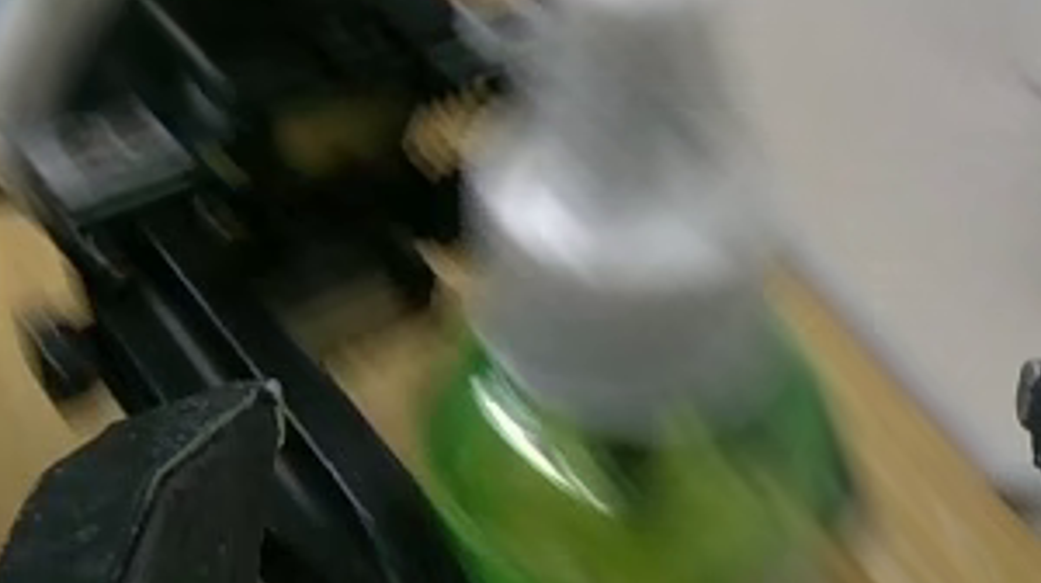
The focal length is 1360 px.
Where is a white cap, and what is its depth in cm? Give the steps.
Pixel: (622, 227)
Endpoints: (468, 180), (756, 164)
Span in the image = √((756 − 468)² + (180 − 164)²) = 288 px
Real span ≈ 2.7 cm
Depth = focal length × real span / span in the image = 1360 × 2.7 / 288 = 12.8 cm
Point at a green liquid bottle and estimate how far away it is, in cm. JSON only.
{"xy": [636, 477], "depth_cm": 13.7}
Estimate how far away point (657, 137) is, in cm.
11.6
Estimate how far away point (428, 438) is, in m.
0.15
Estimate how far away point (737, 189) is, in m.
0.12
